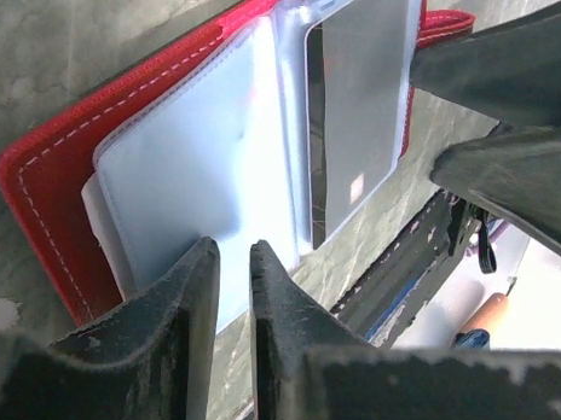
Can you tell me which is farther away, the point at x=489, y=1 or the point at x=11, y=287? point at x=489, y=1
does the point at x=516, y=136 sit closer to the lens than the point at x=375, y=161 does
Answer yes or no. Yes.
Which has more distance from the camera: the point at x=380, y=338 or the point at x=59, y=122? point at x=380, y=338
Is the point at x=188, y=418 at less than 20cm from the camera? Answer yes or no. Yes.
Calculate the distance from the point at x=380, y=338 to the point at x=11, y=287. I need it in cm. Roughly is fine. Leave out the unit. 27
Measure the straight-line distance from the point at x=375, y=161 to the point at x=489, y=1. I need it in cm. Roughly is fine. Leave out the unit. 13
